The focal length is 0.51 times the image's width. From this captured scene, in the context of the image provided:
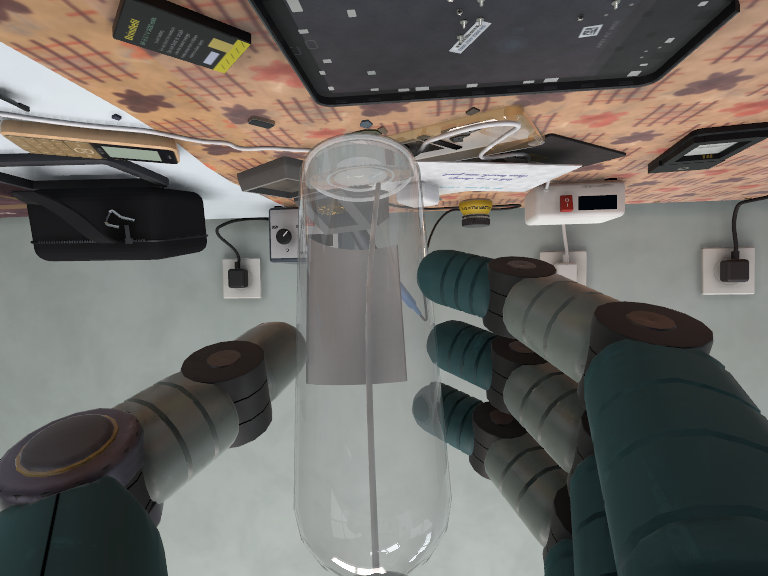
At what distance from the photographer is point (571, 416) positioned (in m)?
0.135

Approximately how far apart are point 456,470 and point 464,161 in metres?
0.638

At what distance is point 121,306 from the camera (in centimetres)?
89.5

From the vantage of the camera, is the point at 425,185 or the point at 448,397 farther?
the point at 425,185

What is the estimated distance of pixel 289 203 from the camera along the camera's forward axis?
0.659 metres

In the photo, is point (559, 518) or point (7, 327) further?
point (7, 327)

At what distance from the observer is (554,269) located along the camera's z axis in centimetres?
15.4

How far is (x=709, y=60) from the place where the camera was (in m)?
0.235

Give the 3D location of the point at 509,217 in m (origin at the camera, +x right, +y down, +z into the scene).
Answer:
(0.241, -0.135, 0.776)

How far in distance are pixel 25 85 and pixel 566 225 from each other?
0.763m

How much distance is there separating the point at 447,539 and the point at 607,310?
0.854 meters

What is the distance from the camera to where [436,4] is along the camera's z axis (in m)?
0.181

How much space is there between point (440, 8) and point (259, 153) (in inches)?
10.15

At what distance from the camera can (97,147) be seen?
1.091 ft

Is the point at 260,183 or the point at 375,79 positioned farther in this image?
the point at 260,183

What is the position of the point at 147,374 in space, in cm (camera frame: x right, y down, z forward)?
(-52.1, 19.0, 89.1)

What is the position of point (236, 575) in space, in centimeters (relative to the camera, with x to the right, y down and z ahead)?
(-31.9, 62.1, 87.5)

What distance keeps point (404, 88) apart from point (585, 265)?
0.615 meters

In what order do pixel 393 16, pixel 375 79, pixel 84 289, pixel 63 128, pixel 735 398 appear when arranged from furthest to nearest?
pixel 84 289 > pixel 63 128 > pixel 375 79 > pixel 393 16 > pixel 735 398

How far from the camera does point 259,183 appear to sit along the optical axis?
44.5cm

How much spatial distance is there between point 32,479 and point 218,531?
950 mm

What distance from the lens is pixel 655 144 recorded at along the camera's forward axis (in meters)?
0.386

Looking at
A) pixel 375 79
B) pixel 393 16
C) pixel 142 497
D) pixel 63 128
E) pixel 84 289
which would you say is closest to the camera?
pixel 142 497
